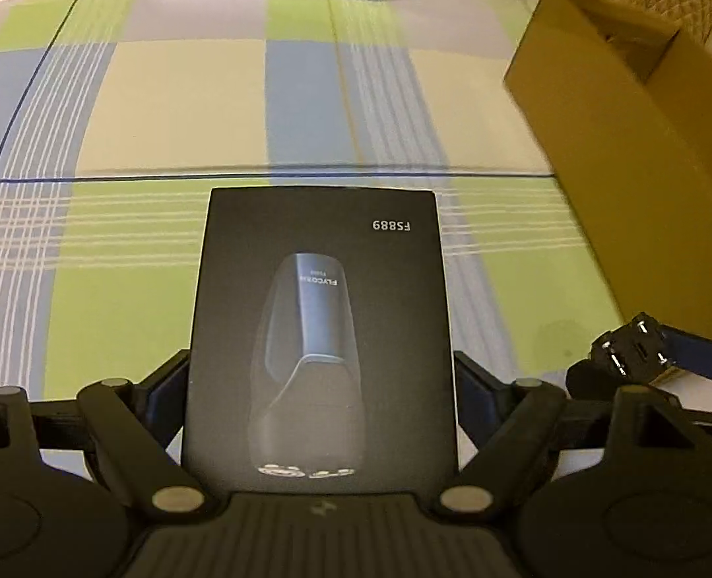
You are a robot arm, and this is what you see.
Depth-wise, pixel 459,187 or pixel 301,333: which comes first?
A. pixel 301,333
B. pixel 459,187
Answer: A
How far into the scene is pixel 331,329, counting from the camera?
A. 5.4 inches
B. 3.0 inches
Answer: A
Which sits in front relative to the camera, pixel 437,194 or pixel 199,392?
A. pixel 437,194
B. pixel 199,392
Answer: B
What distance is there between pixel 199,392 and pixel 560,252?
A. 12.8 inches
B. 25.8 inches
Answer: A
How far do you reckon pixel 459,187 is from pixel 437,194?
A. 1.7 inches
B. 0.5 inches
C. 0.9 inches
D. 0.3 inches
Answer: C
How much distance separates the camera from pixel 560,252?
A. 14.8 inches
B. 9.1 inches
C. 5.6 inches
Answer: A
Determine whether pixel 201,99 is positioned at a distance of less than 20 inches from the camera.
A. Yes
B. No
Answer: A
